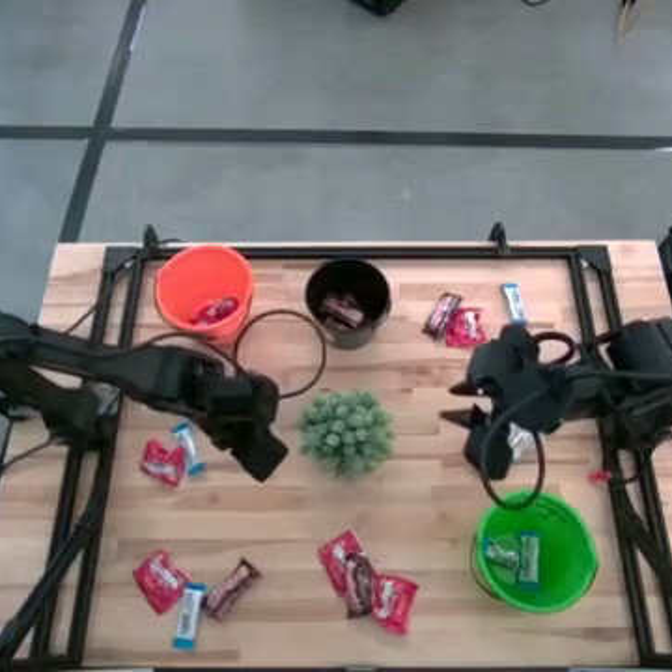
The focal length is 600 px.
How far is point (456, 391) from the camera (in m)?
0.745
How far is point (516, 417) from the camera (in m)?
0.656
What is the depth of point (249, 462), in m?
0.807
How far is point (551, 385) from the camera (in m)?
0.543
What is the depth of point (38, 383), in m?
0.822
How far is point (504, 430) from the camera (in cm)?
65.6
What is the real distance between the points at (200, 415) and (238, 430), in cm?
11.4
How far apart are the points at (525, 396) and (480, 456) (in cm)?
9.6
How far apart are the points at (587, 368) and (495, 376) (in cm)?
10.3
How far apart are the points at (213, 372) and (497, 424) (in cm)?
34.6
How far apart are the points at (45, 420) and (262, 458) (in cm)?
34.7
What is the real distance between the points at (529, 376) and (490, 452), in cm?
10.6
